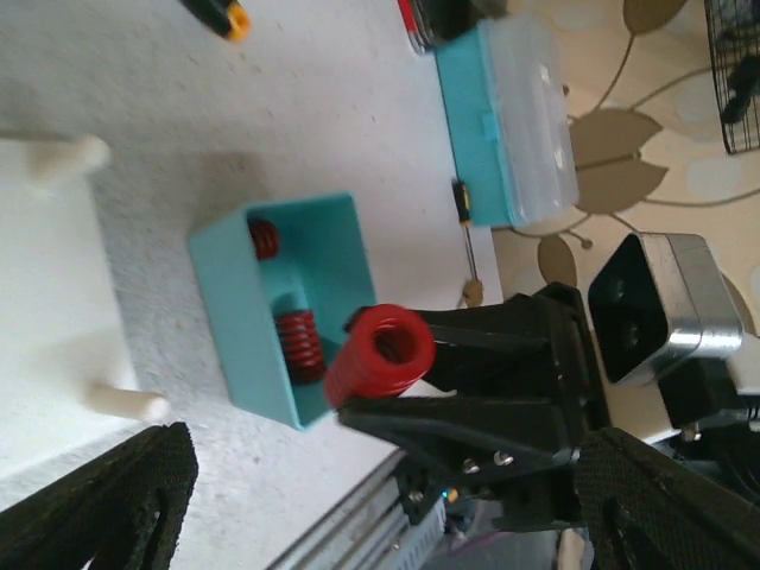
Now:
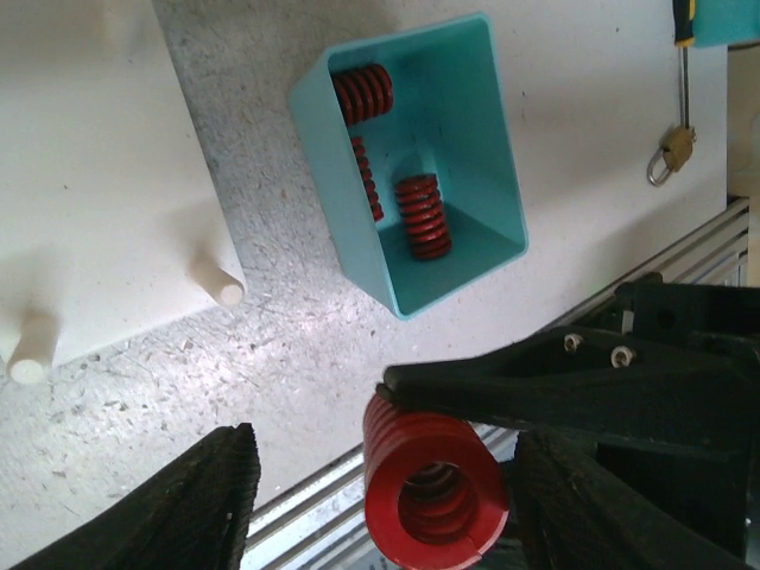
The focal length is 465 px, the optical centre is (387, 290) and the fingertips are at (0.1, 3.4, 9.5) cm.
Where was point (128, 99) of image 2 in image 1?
[49, 231]
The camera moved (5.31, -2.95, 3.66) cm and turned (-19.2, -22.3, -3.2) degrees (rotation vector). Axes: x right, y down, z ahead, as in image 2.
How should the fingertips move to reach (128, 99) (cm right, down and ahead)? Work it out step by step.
Same point in image 1: (49, 231)
Lens distortion: small
Without the rotation = (49, 231) rotated by (19.2, 22.3, 3.2) degrees = (263, 71)
Disparity in x = 263 - 128 = 135 px
Pixels from centre = 263 - 387 = -124 px
Depth = (focal length · move right - pixels from centre · move ahead) / disparity = (465 · 5.31 - (-124) · 3.66) / 135 = (2469.15 - (-453.84)) / 135 = 2922.99 / 135 = 21.7 cm
Right of the camera ≈ -12.3 cm
Down from the camera ≈ -9.0 cm
From the fingertips = (right, down, depth) - fingertips = (-12.3, -9.0, 21.7) - (0.1, 3.4, 9.5) = (-12.4, -12.4, 12.2) cm
Between the fingers? no
